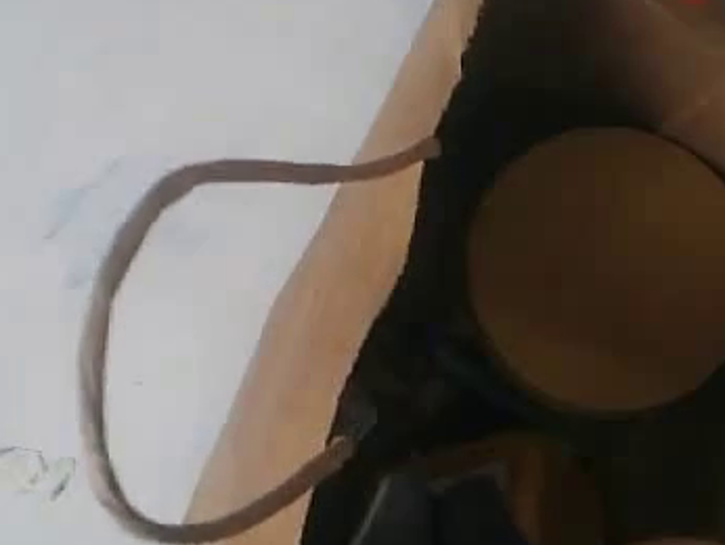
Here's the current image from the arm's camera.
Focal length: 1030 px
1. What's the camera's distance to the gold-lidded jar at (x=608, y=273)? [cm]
Close to 32.5 cm.
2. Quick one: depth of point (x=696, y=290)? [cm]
Roughly 31.9 cm.
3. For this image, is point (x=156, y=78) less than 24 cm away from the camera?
Nope.
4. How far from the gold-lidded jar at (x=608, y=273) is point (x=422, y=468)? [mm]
About 107 mm apart.
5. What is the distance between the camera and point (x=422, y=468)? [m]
The depth is 0.380 m.
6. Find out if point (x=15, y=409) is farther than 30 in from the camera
Nope.
